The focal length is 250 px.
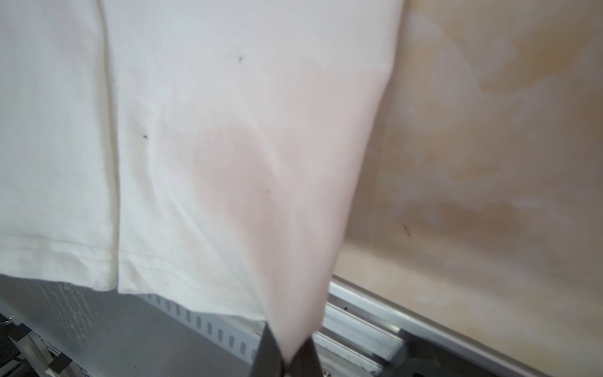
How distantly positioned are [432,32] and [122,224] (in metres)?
0.16

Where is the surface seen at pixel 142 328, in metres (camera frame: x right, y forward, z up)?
(-0.173, 0.259, -0.142)

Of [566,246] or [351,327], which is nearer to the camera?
[566,246]

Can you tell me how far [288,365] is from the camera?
69 millimetres

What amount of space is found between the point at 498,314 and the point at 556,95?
87 millimetres

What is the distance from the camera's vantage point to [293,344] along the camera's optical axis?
7.6 centimetres

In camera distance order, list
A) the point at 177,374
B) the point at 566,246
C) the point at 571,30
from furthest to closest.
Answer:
the point at 177,374, the point at 566,246, the point at 571,30

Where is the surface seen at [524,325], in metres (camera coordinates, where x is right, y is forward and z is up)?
(0.095, 0.113, -0.055)

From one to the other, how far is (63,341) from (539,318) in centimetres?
65.5

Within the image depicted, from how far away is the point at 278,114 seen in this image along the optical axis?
0.09 m

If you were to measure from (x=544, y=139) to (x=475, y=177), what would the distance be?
20mm

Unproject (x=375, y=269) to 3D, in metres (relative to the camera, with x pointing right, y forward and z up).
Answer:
(0.036, 0.126, -0.037)

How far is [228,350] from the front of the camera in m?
0.21

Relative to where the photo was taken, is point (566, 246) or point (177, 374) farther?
point (177, 374)

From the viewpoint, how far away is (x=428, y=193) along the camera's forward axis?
3.96 inches

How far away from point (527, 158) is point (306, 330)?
0.294ft

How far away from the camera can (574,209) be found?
0.288ft

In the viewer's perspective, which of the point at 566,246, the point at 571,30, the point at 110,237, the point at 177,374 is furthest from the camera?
the point at 177,374

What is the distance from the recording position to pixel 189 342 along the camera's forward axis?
23.2cm

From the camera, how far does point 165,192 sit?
0.375ft

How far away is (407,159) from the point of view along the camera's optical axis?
9.7 centimetres

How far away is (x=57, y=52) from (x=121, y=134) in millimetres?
46
